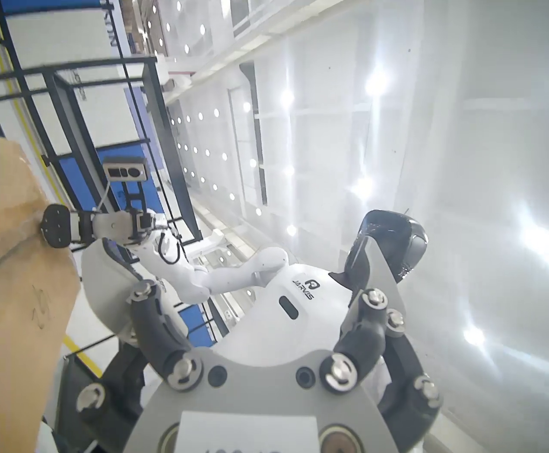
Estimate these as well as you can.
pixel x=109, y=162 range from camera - 0.3 m.
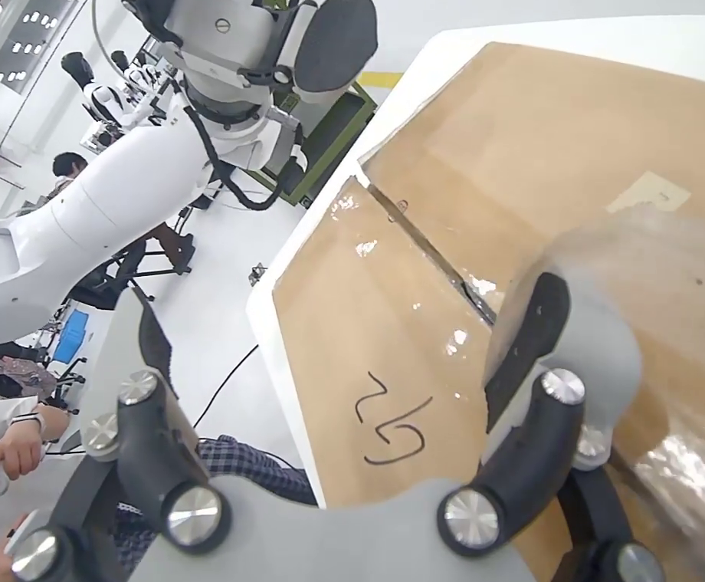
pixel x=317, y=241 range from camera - 0.3 m.
